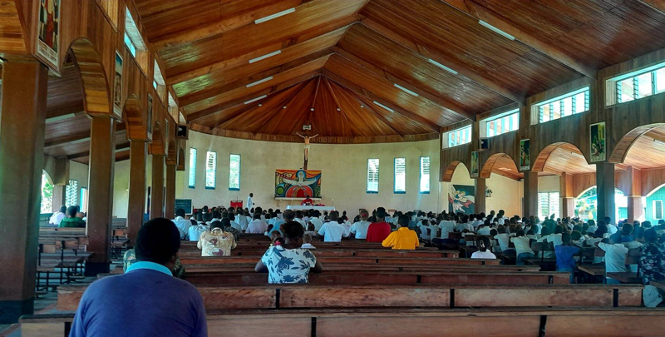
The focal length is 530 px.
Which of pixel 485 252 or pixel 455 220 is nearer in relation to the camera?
pixel 485 252

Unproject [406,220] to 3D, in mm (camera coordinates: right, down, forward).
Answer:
(1105, 786, 7930)

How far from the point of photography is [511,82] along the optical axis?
17.0 meters

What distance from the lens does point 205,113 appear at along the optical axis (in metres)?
22.2

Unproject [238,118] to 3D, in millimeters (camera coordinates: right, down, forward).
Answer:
(-4333, -2311, 24469)

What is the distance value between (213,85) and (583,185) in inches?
637

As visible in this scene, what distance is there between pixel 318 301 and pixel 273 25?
36.5 ft

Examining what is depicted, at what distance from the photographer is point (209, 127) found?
24188 millimetres

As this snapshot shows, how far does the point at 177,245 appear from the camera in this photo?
2.12 m

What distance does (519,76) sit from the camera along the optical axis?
16.4m

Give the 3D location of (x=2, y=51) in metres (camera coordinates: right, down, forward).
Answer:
(-3.36, -1.20, 5.39)

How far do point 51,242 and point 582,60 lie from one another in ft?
42.6

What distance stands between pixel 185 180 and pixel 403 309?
66.3ft

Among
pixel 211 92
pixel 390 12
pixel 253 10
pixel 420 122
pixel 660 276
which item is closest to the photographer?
pixel 660 276

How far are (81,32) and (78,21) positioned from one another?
0.16 m

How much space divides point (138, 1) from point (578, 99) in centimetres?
1219

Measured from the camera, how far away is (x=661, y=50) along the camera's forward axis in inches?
474

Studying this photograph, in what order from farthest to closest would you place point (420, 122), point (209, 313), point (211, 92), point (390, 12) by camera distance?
point (420, 122) → point (211, 92) → point (390, 12) → point (209, 313)

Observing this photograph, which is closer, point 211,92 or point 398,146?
point 211,92

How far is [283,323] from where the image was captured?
3.37m

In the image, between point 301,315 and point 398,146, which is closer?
point 301,315

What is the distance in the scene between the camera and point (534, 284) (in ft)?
14.3

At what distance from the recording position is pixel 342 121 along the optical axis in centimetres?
2627
